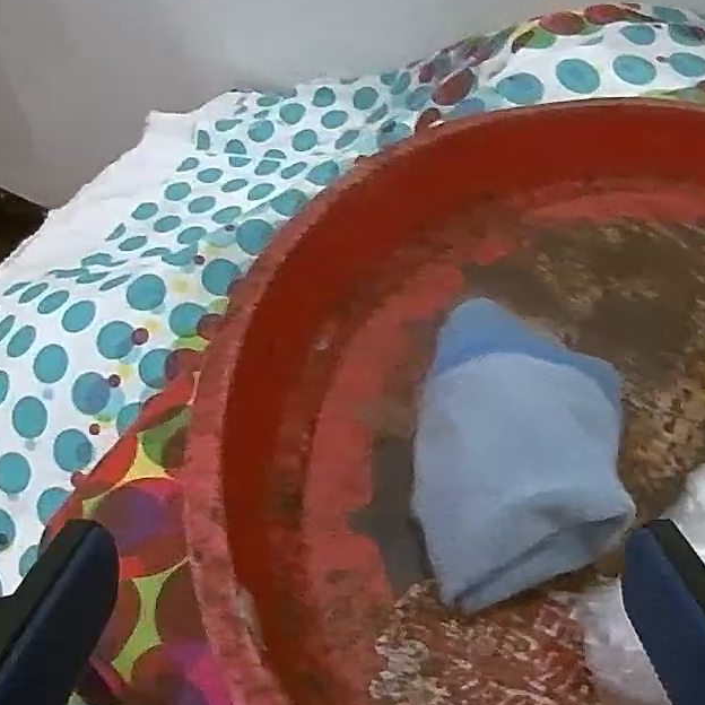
(1) I'd like the real length of the light blue sock at pixel (519, 499), please.
Solution: 2.9 inches
